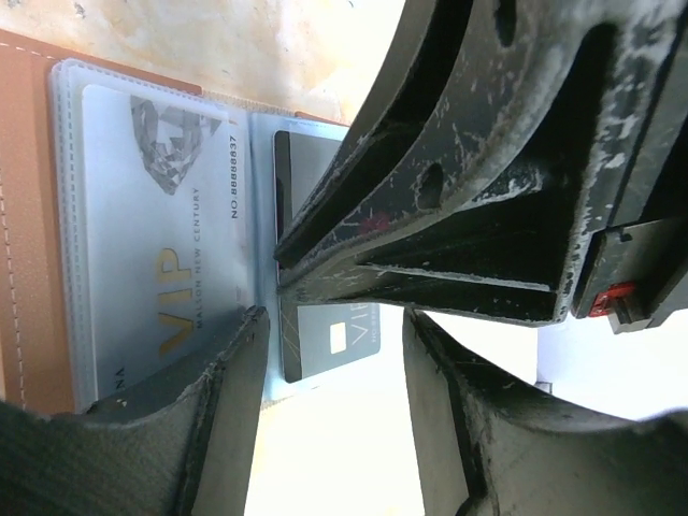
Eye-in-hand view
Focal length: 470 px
<question>Report the depth value at the point at (400, 315). Report lengths in centimeters. Digits only.</question>
<answer>24.8</answer>
<question>Next, the distance between the point at (99, 141) and the point at (400, 315). Report lengths in centimeters. Digits only.</question>
<answer>17.9</answer>
<question>Which would the camera see as farther away: the point at (617, 257) or the point at (361, 163)?</question>
<answer>point at (361, 163)</answer>
<question>Please estimate how far the point at (329, 356) lies from the point at (36, 295). Report lengths in centimeters. Digits only.</question>
<answer>9.9</answer>
<question>Which is closer to the camera if you compare the point at (84, 330) and the point at (329, 356)?</question>
<answer>point at (84, 330)</answer>
<question>How far are the point at (361, 163) and the point at (617, 257) from each other? Report lengths in centimeters. Digits only.</question>
<answer>5.9</answer>
<question>Work out how far the point at (36, 295) is from the camera's viewpoint. Report lengths in centimeters. Digits only.</question>
<answer>9.7</answer>
